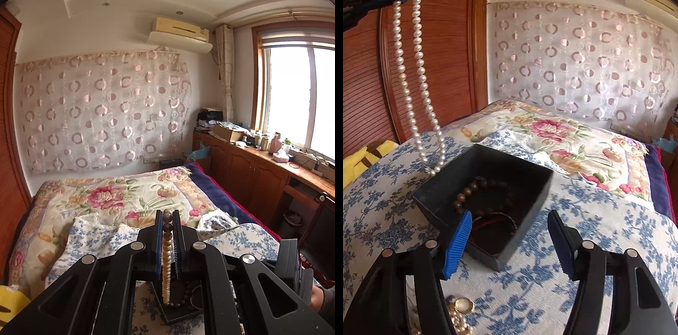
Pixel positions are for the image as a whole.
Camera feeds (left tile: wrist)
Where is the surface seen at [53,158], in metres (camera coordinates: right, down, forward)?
(-1.459, -0.127, 1.655)

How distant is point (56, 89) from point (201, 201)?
1977 mm

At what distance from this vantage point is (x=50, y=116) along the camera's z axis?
145.7 cm

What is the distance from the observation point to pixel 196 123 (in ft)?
7.482

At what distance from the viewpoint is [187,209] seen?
999 mm

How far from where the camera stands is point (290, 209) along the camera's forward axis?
132.1cm

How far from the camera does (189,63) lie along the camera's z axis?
189.3cm

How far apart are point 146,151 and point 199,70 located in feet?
4.714

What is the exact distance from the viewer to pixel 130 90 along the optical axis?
5.780 ft

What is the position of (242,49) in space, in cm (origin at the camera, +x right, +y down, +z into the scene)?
(102.8, -166.2, 155.8)

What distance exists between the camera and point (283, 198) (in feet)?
3.855

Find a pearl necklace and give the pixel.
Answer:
[166, 272]

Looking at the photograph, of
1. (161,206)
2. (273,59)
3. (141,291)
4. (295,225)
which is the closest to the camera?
(141,291)

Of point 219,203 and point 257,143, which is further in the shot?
point 257,143

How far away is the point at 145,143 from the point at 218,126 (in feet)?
3.222

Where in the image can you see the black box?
(181,315)

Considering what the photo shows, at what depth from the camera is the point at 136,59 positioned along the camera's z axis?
1.616 metres

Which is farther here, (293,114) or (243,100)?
(243,100)

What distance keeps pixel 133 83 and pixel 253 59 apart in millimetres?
1587
